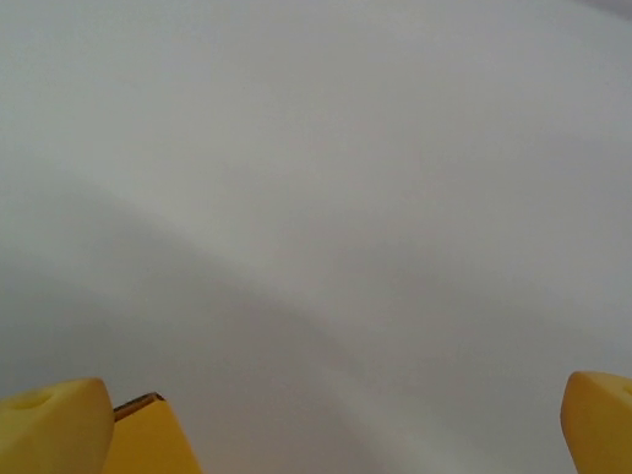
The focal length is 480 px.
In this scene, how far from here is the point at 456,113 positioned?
32.2 centimetres

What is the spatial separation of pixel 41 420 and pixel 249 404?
0.549 feet

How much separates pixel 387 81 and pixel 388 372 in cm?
20.0

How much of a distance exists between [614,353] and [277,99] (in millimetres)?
252

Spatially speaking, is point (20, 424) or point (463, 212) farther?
point (463, 212)

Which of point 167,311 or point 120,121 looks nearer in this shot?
point 167,311

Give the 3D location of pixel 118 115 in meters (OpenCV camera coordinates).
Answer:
(-0.128, -0.078, 0.309)

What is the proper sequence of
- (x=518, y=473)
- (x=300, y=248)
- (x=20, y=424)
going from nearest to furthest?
1. (x=20, y=424)
2. (x=518, y=473)
3. (x=300, y=248)

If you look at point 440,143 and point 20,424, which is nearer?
point 20,424

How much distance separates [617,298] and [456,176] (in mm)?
116

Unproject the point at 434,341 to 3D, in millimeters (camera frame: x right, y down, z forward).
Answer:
(63, 55, 253)

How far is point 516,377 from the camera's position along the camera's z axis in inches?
9.70

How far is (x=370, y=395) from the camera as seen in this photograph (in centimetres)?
24.0

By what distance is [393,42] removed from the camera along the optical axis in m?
0.35

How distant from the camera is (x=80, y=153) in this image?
0.29 m

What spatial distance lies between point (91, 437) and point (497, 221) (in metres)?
0.25

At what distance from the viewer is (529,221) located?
28.8 centimetres

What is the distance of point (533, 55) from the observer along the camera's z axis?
1.152 ft

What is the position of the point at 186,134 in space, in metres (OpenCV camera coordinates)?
(-0.082, -0.066, 0.305)

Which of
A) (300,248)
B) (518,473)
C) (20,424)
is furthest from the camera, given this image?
(300,248)

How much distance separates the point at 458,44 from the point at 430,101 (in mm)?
64

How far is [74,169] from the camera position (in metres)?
0.29

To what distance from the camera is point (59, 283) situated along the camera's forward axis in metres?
0.26
